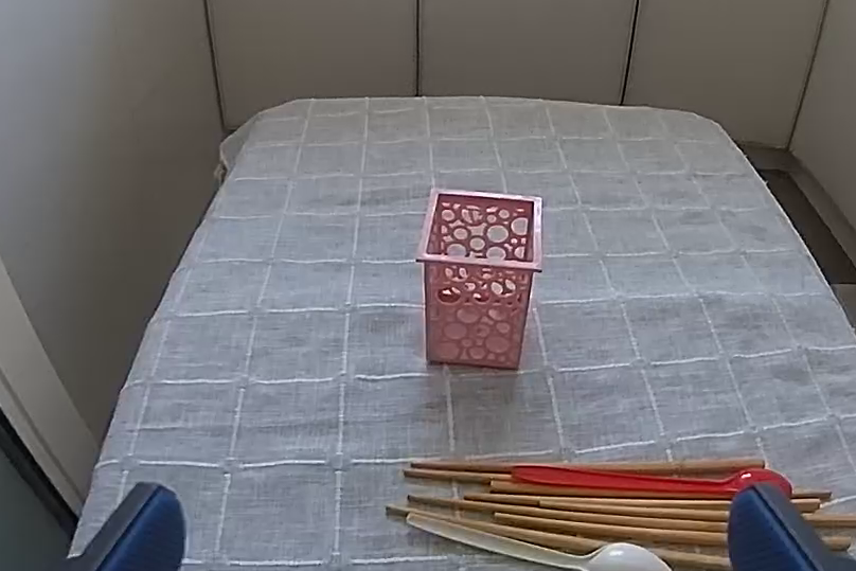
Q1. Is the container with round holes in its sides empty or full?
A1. Empty

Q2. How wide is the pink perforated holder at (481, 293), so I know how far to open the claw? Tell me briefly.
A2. roughly 6.9 cm

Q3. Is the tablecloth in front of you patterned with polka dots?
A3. No, the tablecloth has a grid pattern of pale lines rather than polka dots.

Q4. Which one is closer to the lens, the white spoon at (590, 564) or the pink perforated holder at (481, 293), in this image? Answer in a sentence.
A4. The closer one is the white spoon.

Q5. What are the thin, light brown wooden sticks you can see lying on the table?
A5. They look like wooden chopsticks.

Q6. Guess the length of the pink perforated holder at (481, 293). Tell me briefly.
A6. 12.1 cm, roughly.

